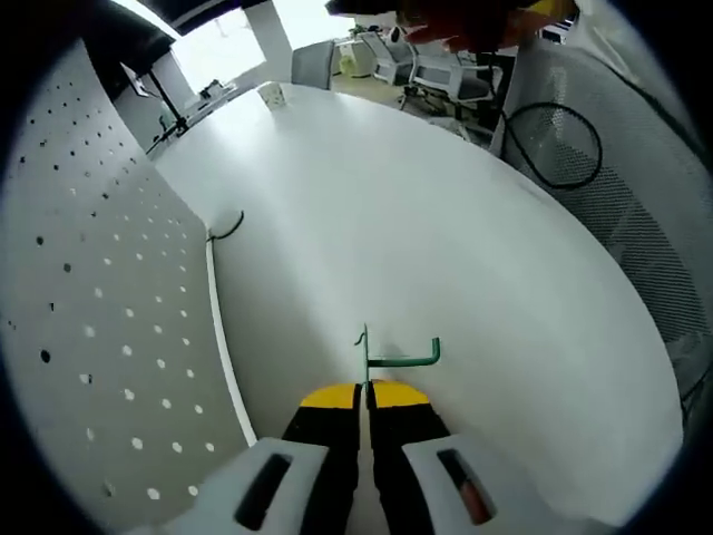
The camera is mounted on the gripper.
From the viewpoint of this photo, the white table at column 446, row 245 is 0.18 m away.
The spot at column 202, row 352 appears at a camera distance of 0.14 m.
Of the spot at column 347, row 138 and the spot at column 186, row 410, the shallower in depth is the spot at column 186, row 410.
